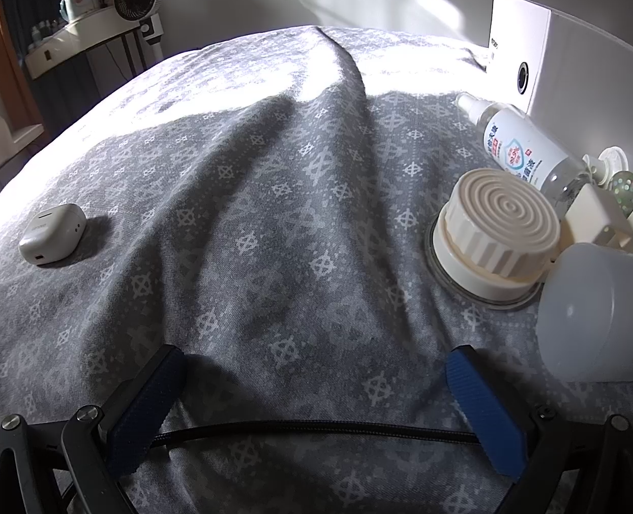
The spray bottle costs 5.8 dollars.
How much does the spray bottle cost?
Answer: 5.8 dollars
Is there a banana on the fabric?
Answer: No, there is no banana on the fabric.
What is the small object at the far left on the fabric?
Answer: It is a small white case that looks like an earbud case.
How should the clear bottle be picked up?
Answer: Grip it gently around its body, without squeezing hard or pressing its top.
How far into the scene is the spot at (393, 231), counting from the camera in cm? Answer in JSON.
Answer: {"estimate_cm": 13.9}
